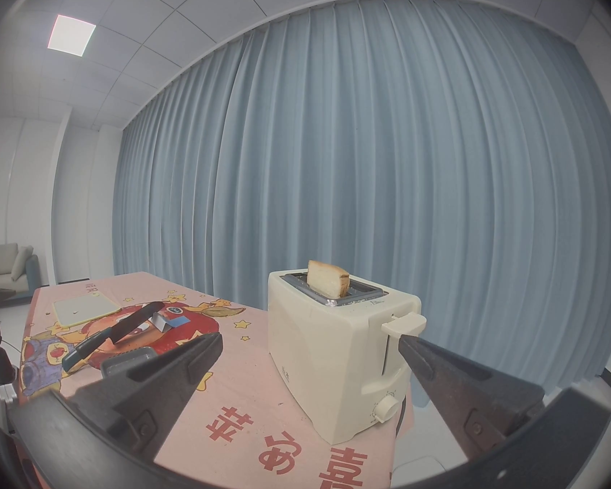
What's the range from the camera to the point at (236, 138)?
1154 millimeters.

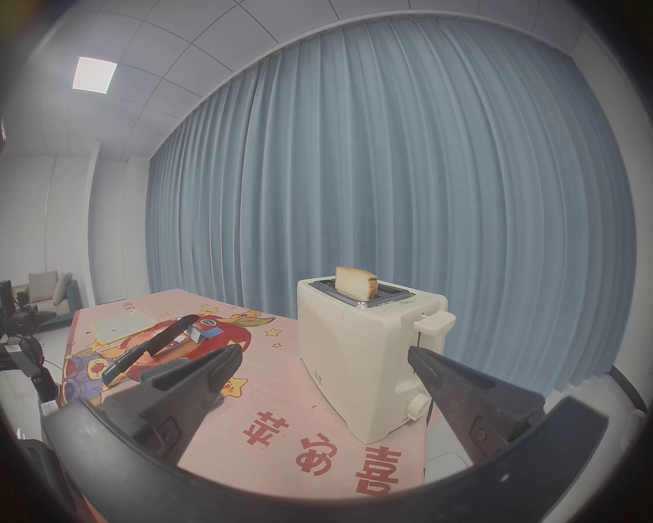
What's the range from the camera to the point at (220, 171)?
1318 millimeters.

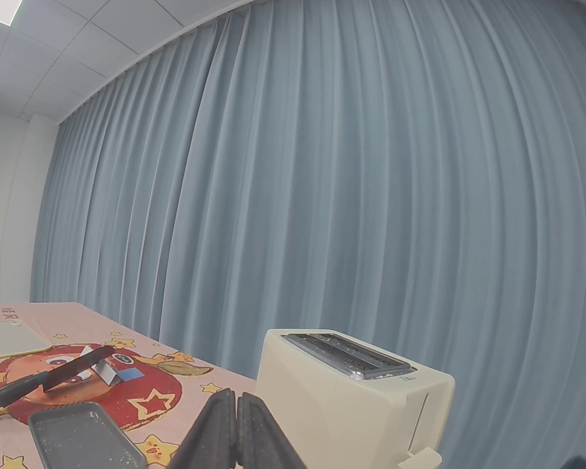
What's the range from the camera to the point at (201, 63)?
1458 millimeters.

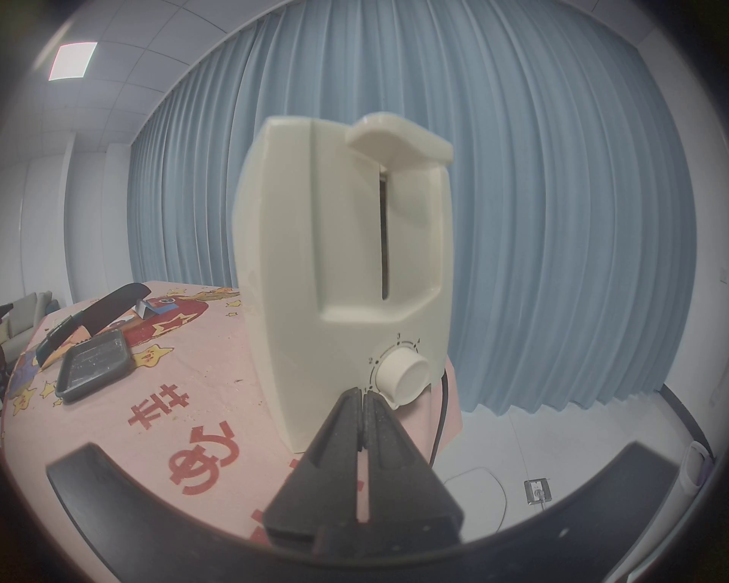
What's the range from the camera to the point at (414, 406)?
123 millimeters.

